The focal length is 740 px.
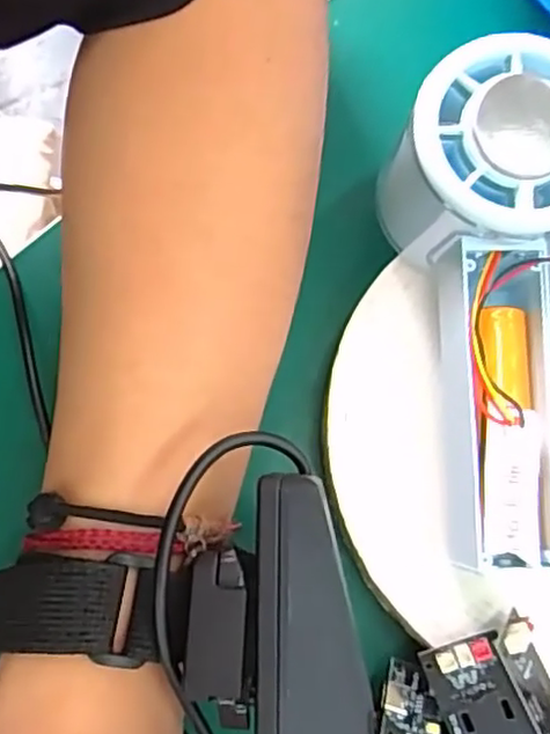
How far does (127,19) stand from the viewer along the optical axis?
0.669 feet

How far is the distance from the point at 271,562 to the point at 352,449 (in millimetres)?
72

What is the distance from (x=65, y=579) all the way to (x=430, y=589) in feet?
0.38

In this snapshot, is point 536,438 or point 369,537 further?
point 369,537

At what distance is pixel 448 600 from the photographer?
0.23m

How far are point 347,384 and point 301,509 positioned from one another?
0.254ft

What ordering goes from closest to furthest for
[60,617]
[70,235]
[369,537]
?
[60,617] < [70,235] < [369,537]

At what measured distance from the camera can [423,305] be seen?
0.848 ft

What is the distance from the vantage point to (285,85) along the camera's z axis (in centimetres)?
21.3

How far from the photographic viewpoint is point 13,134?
1.340 ft

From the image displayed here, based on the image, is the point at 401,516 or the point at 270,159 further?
the point at 401,516

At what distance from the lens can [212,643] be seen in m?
0.17

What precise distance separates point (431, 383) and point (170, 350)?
99 mm

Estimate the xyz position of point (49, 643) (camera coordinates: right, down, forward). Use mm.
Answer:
(-54, 67, 174)

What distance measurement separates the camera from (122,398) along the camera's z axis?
7.67 inches

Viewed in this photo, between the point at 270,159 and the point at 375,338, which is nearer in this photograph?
the point at 270,159

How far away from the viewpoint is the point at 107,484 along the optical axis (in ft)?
0.62

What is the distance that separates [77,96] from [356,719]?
7.28 inches

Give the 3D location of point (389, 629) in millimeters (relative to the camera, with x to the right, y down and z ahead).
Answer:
(37, 86, 242)

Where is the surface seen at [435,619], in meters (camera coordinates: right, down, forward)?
(0.050, 0.079, 0.231)

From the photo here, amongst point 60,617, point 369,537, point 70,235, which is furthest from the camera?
point 369,537

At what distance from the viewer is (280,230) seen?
0.713 ft
